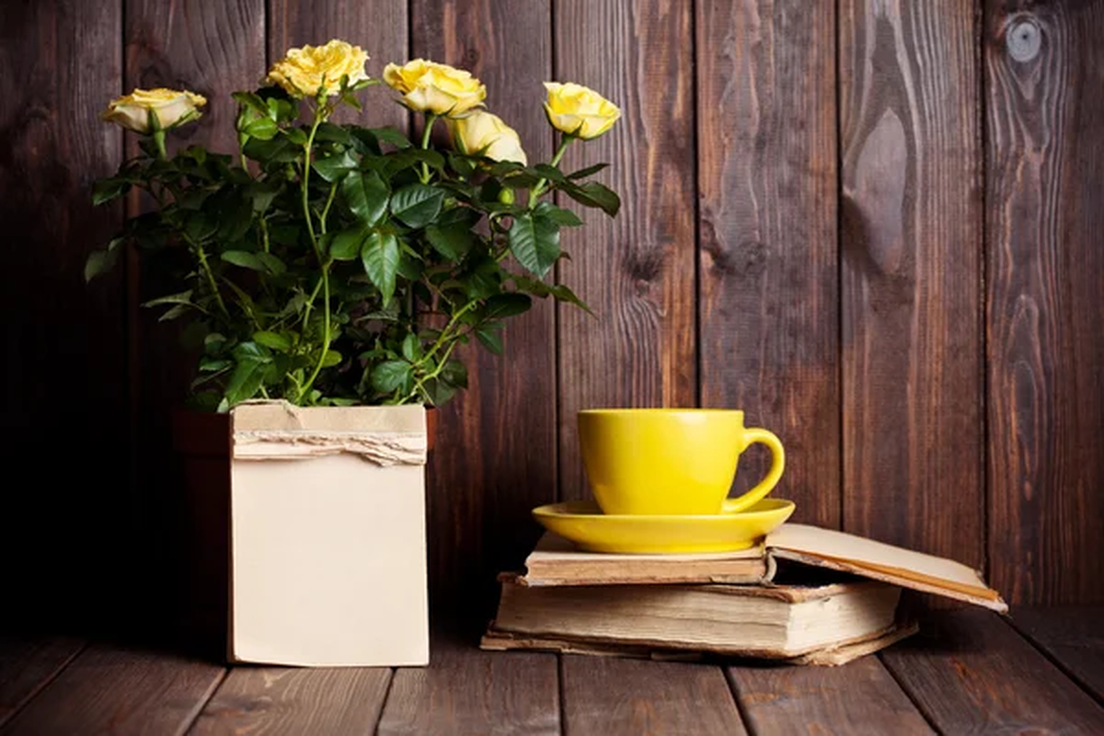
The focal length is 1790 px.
Query: I'd like the real length of the yellow teacup located at x=670, y=459, please. (Unit: centimeters) Roughly is fine.
Result: 12
Query: I'd like the real length of the open book located at x=759, y=565, please. (Unit: centimeters) Roughly is fine.
Result: 27
Query: I'd like the real length of the stack of book located at x=727, y=598, please. (Unit: centimeters) Roughly is fine.
Result: 28
Query: I'd like the real length of the yellow saucer located at x=663, y=529, please. (Unit: centimeters) Roughly is fine.
Result: 14
